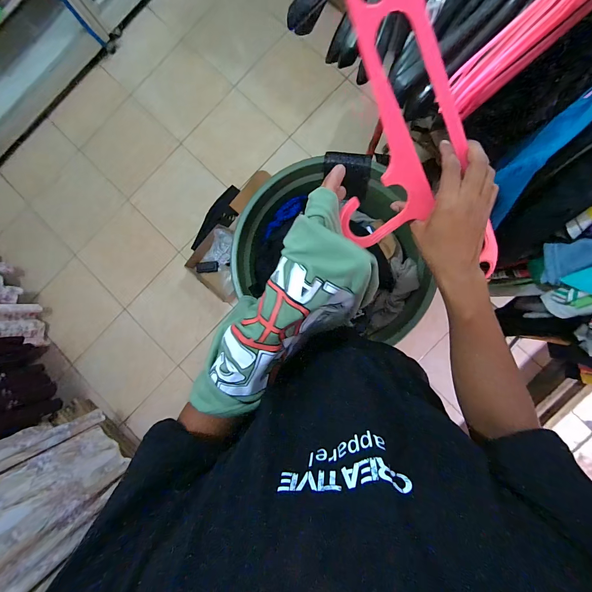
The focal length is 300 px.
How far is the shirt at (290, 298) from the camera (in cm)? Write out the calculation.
Edges: (338, 202), (195, 409)
Real size: about 29.9 cm
Apparent size = sqrt((338 - 195)^2 + (409 - 202)^2) = 252 px
Distance from the camera = focal length * real size / apparent size = 300 * 29.9 / 252 = 35.6 cm
